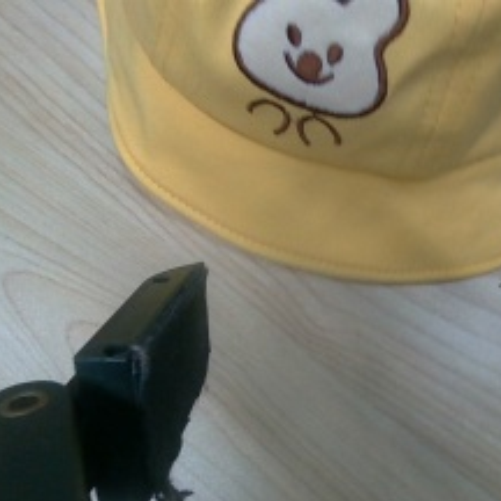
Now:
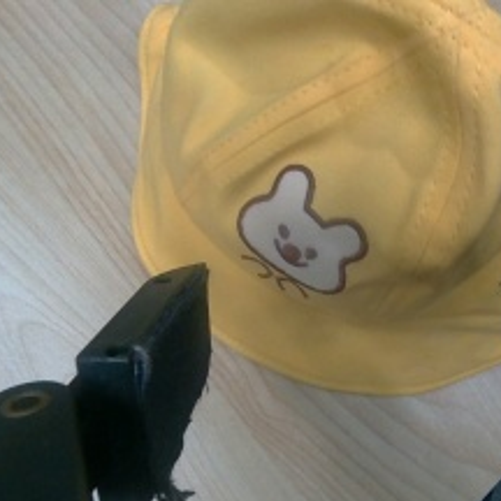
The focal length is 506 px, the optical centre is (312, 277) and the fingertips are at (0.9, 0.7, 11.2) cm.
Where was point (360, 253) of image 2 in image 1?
[400, 22]
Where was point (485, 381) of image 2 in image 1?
out of view
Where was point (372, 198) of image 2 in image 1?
out of view
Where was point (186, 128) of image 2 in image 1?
out of view
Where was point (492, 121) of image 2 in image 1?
out of view
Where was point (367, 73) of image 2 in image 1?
out of view
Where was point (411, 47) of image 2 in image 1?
out of view
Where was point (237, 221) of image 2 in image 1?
[233, 48]
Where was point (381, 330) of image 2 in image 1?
[438, 188]
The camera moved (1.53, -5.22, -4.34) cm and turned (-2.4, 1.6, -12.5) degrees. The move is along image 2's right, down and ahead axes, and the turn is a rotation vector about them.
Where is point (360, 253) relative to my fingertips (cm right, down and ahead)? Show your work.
Match in image 1: (400, 22)
Lens distortion: small
Corrected for the turn = (400, 22) rotated by (2.4, -1.6, 12.5) degrees = (443, 21)
Shift in y = 21 - 253 = -232 px
Pixels from centre = 21 - 277 = -256 px
Depth = (focal length × move down - pixels from centre × move ahead) / shift = (506 × (-5.22) - (-256) × (-4.34)) / (-232) = (-2641.32 - 1111.04) / (-232) = -3752.36 / (-232) = 16.2 cm
Right of the camera = (x - centre x) × depth / focal length = (360 - 312) × 16.2 / 506 = 1.5 cm
Down from the camera = (y - centre y) × depth / focal length = (253 - 277) × 16.2 / 506 = -0.8 cm
Offset = (right, down, depth) - fingertips = (1.5, -0.8, 16.2) - (0.9, 0.7, 11.2) = (0.6, -1.5, 5.0) cm
Would closing now pinch that exact spot? no
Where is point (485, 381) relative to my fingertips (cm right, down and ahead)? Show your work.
Match in image 1: out of view, so can't triangulate
Estimated depth ≈ 25.2 cm
Right of the camera = (x - centre x) × depth / focal length = (485 - 312) × 25.2 / 506 = 8.6 cm
Down from the camera = (y - centre y) × depth / focal length = (381 - 277) × 25.2 / 506 = 5.2 cm
Offset = (right, down, depth) - fingertips = (8.6, 5.2, 25.2) - (0.9, 0.7, 11.2) = (7.7, 4.5, 14.0) cm
Would closing now pinch that exact spot? no
